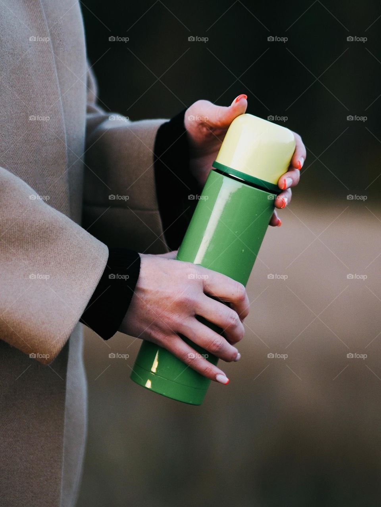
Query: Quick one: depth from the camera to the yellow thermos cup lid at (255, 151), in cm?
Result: Maybe 61.3cm.
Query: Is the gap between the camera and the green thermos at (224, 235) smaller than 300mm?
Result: no
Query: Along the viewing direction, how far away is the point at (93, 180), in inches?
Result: Approximately 29.0in.
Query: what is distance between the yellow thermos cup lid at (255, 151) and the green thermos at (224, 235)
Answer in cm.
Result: I get 7.6cm.
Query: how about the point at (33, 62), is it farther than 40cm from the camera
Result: yes
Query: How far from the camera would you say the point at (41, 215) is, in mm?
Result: 553mm, roughly.
